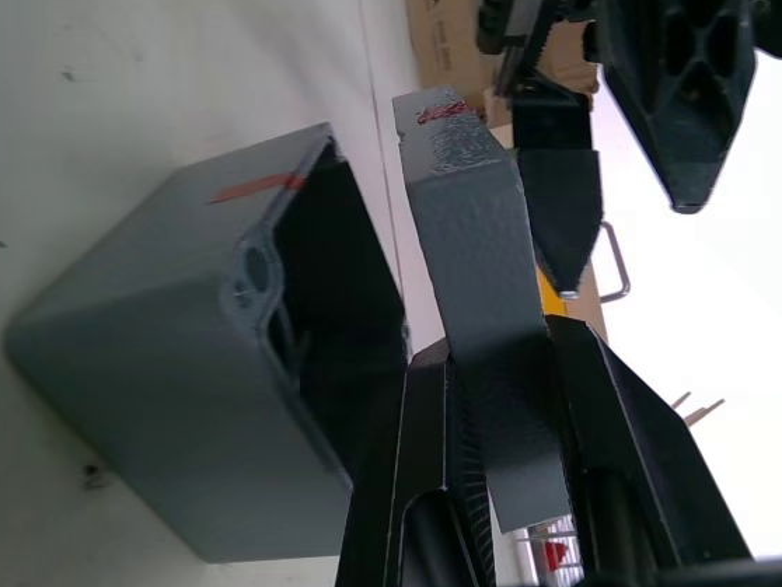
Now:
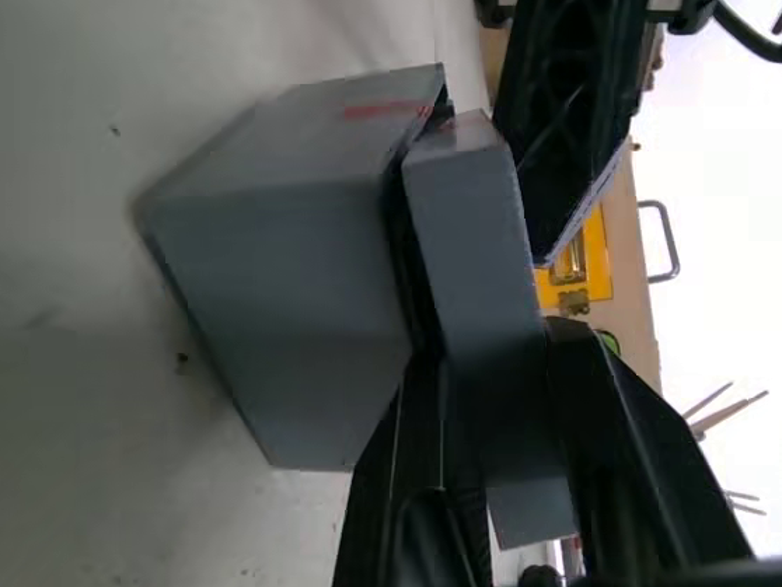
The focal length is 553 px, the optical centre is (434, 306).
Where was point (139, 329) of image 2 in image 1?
[32, 452]
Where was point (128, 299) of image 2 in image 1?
[16, 421]
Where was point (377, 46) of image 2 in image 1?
[304, 103]
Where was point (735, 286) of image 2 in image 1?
[684, 299]
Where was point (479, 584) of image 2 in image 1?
on the gripper
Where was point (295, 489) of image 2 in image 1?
[234, 578]
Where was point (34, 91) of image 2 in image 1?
out of view
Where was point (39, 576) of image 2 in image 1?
out of view
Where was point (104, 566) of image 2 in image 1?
out of view
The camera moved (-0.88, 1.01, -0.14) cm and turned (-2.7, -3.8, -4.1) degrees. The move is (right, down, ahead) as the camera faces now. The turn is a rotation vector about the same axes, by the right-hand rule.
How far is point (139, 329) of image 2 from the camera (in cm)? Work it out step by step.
Match in image 1: (32, 452)
Lens distortion: small
With the camera's turn undone = (32, 452) rotated by (2.7, 3.8, 4.1) degrees = (81, 393)
Disparity in y = 393 − 329 = 64 px
Pixels from centre = 393 − 306 = 87 px
Depth = (focal length × move down − pixels from centre × move ahead) ÷ disparity = (553 × 1.01 − 87 × (-0.14)) ÷ 64 = (558.53 − (-12.18)) ÷ 64 = 570.71 ÷ 64 = 8.9 cm
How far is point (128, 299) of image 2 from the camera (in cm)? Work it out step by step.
Match in image 1: (16, 421)
Lens distortion: small
With the camera's turn undone = (16, 421) rotated by (2.7, 3.8, 4.1) degrees = (68, 362)
Disparity in y = 362 − 299 = 63 px
Pixels from centre = 362 − 306 = 56 px
Depth = (focal length × move down − pixels from centre × move ahead) ÷ disparity = (553 × 1.01 − 56 × (-0.14)) ÷ 63 = (558.53 − (-7.84)) ÷ 63 = 566.37 ÷ 63 = 9.0 cm
